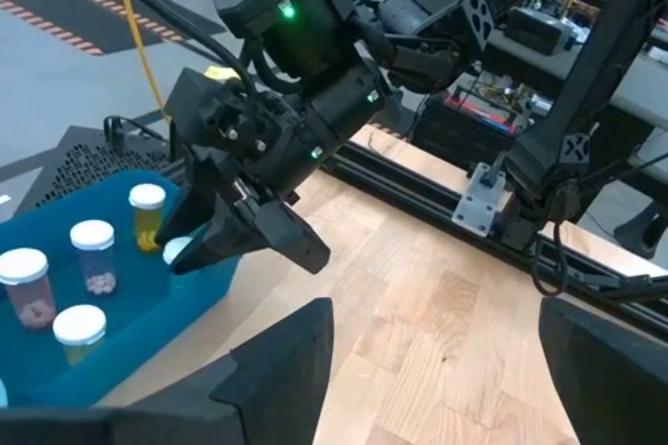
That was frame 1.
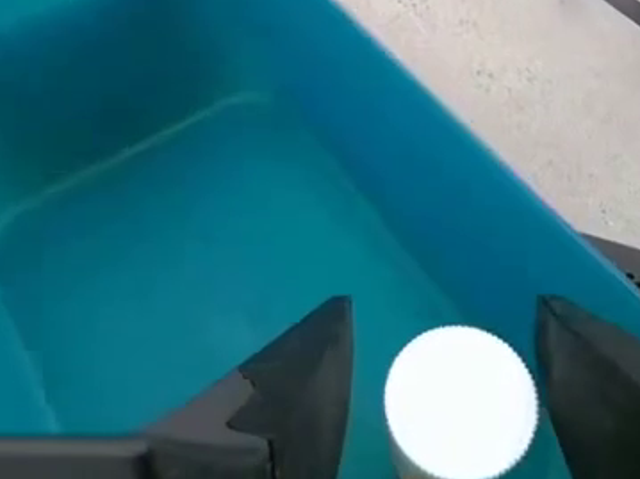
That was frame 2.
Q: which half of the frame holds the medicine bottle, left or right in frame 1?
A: left
